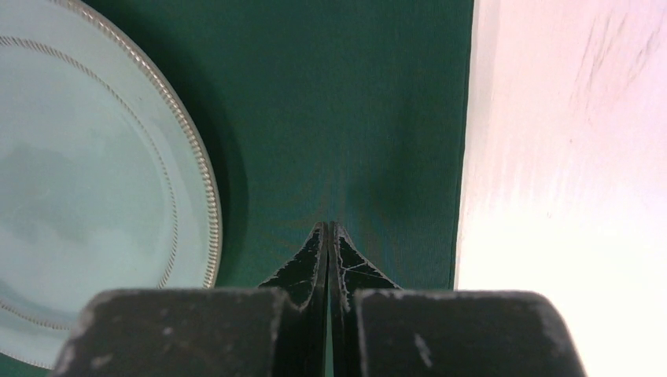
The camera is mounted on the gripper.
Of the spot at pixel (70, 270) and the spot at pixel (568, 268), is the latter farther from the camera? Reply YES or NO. NO
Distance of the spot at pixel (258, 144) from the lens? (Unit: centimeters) 17.3 centimetres
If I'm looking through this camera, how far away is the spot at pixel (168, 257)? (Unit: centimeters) 19.2 centimetres
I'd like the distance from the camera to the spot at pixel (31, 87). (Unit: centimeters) 17.3 centimetres
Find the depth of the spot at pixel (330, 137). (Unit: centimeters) 16.7 centimetres
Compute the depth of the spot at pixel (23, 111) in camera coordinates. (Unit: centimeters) 17.8 centimetres
